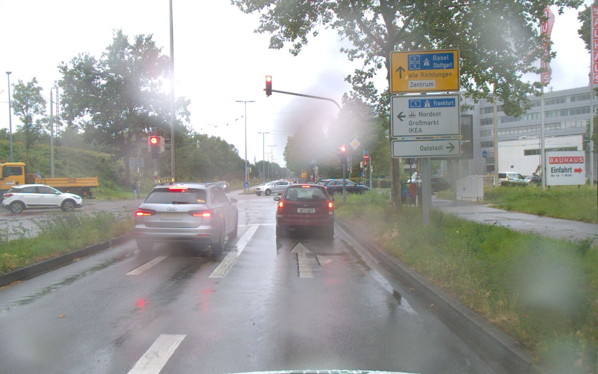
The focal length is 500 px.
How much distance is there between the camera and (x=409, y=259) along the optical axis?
9000mm

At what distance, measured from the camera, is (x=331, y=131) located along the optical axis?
14.5m

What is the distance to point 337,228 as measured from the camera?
17023mm

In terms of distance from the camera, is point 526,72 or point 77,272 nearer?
point 77,272

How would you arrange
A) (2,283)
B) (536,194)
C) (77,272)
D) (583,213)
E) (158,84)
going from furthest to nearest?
(158,84) → (536,194) → (583,213) → (77,272) → (2,283)

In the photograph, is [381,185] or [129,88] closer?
[381,185]

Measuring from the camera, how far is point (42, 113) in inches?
2069

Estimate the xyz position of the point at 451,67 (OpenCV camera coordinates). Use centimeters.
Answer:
(420, -315, 1427)

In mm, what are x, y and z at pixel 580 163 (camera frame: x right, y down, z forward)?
(16955, -1207, 30877)

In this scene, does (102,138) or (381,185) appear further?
(102,138)

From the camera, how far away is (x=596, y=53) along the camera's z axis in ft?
42.7

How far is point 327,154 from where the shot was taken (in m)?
14.7

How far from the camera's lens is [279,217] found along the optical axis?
45.5 feet

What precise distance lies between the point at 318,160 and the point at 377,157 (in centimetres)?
177

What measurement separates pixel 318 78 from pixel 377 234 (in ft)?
15.4

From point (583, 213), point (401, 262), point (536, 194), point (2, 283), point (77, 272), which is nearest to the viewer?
point (2, 283)

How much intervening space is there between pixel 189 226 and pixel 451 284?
5.52 m

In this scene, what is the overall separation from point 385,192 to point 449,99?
3.12m

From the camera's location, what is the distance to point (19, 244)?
9.85 metres

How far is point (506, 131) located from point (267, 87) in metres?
11.5

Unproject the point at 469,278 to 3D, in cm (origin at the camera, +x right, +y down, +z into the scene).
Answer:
(232, 126, 703)

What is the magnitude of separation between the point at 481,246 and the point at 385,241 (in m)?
3.90

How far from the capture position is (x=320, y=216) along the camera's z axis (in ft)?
45.2
